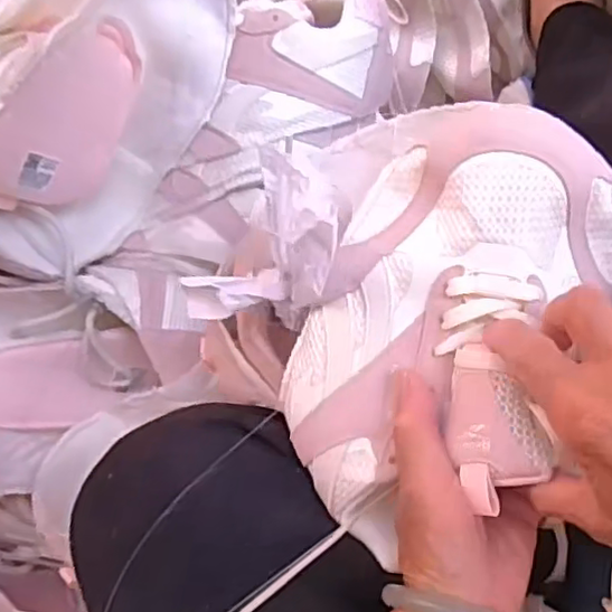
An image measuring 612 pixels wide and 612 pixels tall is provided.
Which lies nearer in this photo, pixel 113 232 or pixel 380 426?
pixel 380 426

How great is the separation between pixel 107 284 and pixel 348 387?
0.232 meters

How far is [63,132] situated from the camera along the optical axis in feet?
1.544

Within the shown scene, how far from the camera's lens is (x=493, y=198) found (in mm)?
311

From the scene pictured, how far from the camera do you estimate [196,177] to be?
1.699ft

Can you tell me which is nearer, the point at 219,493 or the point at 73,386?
the point at 219,493

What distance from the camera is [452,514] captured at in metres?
0.289

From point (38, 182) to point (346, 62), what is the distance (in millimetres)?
213

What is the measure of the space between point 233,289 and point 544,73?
14.57 inches

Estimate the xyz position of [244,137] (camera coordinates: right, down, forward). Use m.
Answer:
(-0.036, -0.113, 0.500)

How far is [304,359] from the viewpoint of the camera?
345 millimetres

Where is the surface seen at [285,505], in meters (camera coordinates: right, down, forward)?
(-0.007, 0.098, 0.335)

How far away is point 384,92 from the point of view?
52.9cm

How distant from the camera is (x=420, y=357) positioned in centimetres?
32.5

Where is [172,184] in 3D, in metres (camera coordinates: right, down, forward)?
(-0.087, -0.083, 0.525)

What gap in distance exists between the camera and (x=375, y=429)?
326 millimetres

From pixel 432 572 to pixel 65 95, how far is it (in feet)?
1.144

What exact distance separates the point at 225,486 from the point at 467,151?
7.44 inches

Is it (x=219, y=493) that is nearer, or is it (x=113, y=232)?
(x=219, y=493)

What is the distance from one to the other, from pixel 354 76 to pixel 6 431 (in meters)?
0.353

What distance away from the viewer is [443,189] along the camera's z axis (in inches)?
12.67
